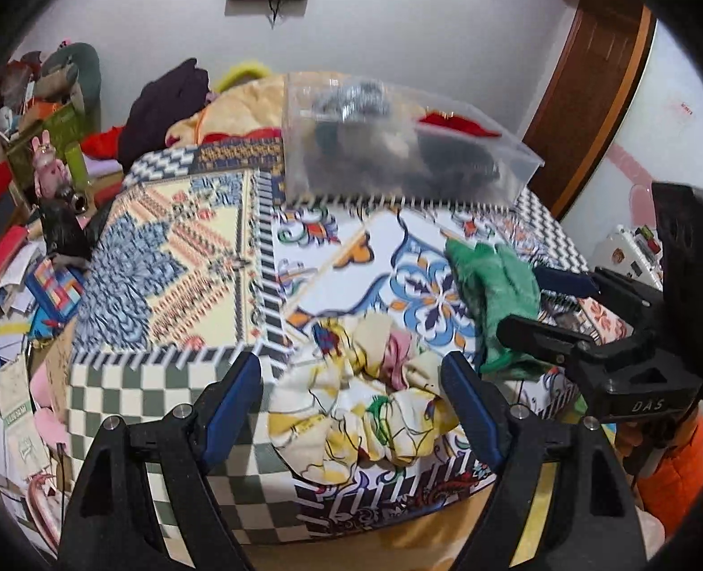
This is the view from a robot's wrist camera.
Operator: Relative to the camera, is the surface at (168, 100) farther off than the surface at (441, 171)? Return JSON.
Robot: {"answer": true}
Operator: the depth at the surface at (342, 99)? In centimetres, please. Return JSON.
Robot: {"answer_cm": 15.5}
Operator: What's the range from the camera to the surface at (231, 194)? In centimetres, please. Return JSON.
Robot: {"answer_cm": 20.7}
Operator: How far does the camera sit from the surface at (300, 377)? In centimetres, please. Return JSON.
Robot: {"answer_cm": 11.5}
